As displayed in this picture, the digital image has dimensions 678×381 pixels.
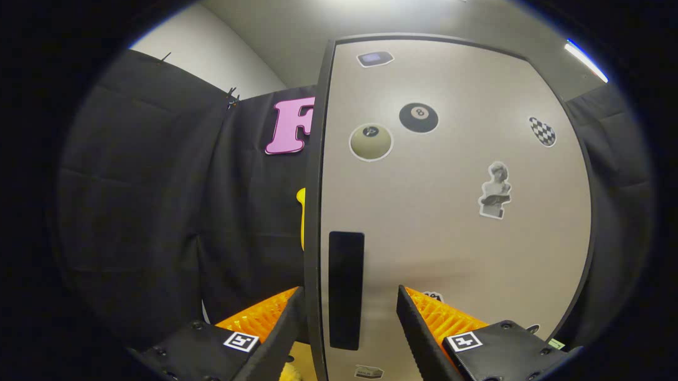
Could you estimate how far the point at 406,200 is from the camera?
0.596 ft

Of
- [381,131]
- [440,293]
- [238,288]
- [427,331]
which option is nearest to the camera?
[427,331]

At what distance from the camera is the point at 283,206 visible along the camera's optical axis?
0.705 metres

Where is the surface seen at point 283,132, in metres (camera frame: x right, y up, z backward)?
(-0.227, 0.269, -0.764)

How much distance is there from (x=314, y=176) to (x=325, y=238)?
0.075 metres

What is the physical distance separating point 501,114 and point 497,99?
26 mm

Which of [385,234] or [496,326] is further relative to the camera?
[385,234]

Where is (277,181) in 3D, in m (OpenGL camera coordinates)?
(-0.236, 0.042, -0.738)

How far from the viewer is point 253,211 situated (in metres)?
0.727

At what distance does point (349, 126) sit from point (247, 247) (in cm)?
69.0

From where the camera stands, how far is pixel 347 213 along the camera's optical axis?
0.196m

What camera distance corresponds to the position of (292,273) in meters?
0.643

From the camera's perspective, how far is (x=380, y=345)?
0.503 feet

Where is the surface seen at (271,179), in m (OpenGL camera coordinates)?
(-0.266, 0.052, -0.749)

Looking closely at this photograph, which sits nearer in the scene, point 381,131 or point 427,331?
point 427,331

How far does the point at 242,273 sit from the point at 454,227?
793mm

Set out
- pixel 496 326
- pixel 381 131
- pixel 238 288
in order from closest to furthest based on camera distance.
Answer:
pixel 496 326 < pixel 381 131 < pixel 238 288

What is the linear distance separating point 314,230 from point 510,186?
21.3cm

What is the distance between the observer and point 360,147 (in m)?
0.205

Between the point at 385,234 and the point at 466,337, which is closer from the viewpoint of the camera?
the point at 466,337

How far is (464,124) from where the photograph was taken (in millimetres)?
175

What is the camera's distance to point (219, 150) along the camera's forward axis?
865 mm

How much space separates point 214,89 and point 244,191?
2.785ft
